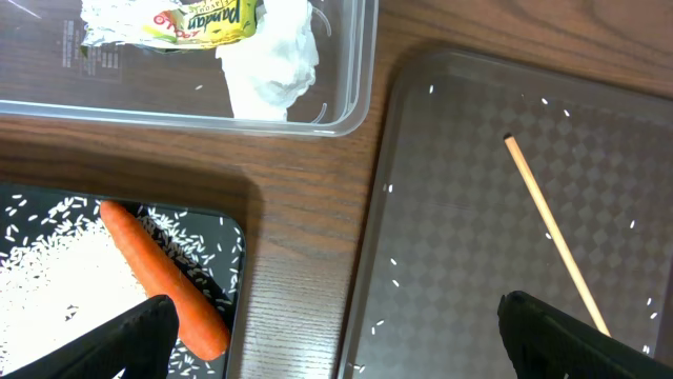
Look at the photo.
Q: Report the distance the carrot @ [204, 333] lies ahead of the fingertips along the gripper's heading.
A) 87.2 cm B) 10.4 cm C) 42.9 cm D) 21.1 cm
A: B)
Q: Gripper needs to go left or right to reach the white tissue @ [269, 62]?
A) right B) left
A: B)
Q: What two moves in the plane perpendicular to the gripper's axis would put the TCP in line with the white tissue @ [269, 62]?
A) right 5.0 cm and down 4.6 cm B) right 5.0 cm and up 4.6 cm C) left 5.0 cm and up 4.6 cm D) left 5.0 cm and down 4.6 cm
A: C)
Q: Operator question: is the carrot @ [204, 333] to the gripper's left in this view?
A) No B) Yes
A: B)
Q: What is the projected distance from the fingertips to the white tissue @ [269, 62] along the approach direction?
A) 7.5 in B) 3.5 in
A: A)
